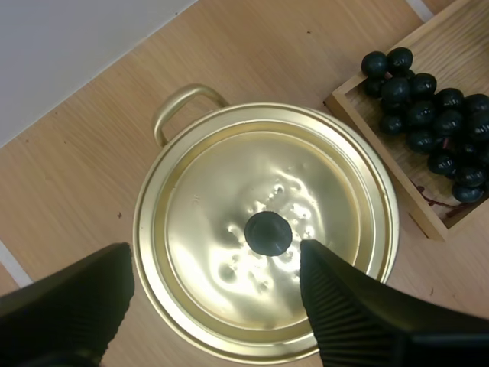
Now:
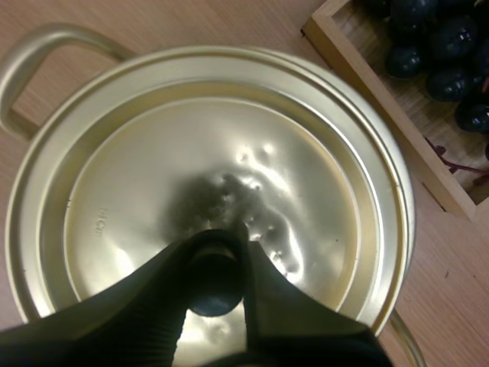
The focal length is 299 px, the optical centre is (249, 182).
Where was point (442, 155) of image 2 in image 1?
[422, 192]
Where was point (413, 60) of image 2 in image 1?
[397, 124]
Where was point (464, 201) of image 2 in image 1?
[439, 226]
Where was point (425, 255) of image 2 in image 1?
[414, 273]
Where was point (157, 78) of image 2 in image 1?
[242, 118]
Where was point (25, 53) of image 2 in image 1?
[180, 98]
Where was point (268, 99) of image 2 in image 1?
[306, 136]
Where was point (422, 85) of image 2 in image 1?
[405, 143]
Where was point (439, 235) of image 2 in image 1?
[424, 257]
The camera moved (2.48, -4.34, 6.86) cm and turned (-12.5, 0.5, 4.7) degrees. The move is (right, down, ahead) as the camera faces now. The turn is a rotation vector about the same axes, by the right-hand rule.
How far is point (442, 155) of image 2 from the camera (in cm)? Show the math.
Same point in image 1: (422, 192)
Lens distortion: small
Corrected for the turn = (422, 192) rotated by (12.5, -0.5, -4.7) degrees = (420, 112)
Disparity in y = 112 - 155 = -43 px
Pixels from centre = 112 - 182 = -70 px
Depth = (focal length × move down - pixels from centre × move ahead) / disparity = (299 × (-4.34) - (-70) × 6.86) / (-43) = (-1297.66 - (-480.2)) / (-43) = -817.46 / (-43) = 19.0 cm
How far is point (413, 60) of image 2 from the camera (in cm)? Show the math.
Same point in image 1: (397, 124)
Lens distortion: small
Corrected for the turn = (397, 124) rotated by (12.5, -0.5, -4.7) degrees = (396, 39)
Disparity in y = 39 - 60 = -21 px
Pixels from centre = 39 - 182 = -143 px
Depth = (focal length × move down - pixels from centre × move ahead) / disparity = (299 × (-4.34) - (-143) × 6.86) / (-21) = (-1297.66 - (-980.98)) / (-21) = -316.68 / (-21) = 15.1 cm
